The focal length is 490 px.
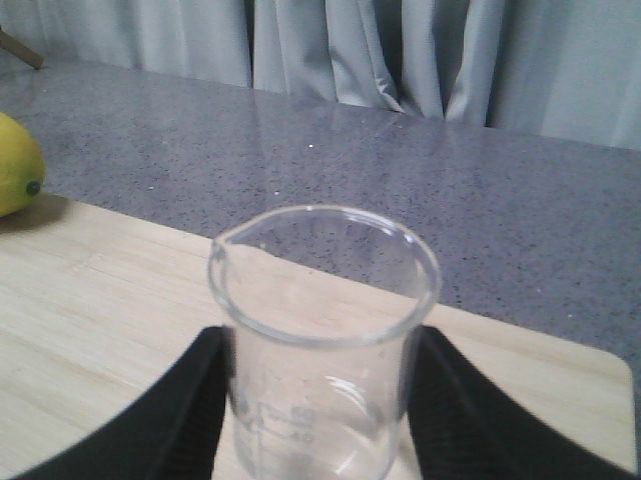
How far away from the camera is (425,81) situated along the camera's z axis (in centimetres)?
49.6

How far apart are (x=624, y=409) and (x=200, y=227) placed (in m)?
0.24

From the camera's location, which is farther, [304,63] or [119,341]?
[304,63]

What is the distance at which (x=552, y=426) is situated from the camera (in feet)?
0.54

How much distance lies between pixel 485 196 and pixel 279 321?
0.860 ft

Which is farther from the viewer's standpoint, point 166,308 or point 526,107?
point 526,107

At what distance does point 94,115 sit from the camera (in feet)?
1.68

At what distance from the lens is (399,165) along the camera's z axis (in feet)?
1.33

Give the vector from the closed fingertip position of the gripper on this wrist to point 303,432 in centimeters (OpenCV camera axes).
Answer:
(-0.5, 1.7, 0.2)

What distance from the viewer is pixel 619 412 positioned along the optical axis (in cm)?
16.9

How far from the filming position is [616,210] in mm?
338

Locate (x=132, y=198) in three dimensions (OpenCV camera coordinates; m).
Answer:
(-0.135, -0.022, 0.348)

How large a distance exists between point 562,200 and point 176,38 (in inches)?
20.45

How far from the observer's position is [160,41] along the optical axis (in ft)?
2.18

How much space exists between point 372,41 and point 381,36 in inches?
0.51

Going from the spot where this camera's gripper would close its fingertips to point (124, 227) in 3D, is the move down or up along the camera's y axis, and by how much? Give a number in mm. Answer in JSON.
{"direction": "up", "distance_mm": 33}

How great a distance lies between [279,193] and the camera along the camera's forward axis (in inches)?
14.08

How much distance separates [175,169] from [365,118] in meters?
0.21

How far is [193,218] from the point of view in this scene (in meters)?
0.32

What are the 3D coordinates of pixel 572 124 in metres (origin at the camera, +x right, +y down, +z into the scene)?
(0.238, -0.100, 0.474)

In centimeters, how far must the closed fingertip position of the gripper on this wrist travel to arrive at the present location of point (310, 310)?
2.0

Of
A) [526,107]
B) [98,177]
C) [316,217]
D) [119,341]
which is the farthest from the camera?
[526,107]

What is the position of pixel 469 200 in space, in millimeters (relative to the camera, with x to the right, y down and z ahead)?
(103, -20, 349)

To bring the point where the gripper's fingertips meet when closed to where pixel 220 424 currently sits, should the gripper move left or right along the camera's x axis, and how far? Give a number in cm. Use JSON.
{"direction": "left", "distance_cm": 1.9}

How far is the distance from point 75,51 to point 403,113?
51.9 cm

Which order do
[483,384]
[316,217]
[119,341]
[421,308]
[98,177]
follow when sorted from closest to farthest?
[483,384], [316,217], [421,308], [119,341], [98,177]
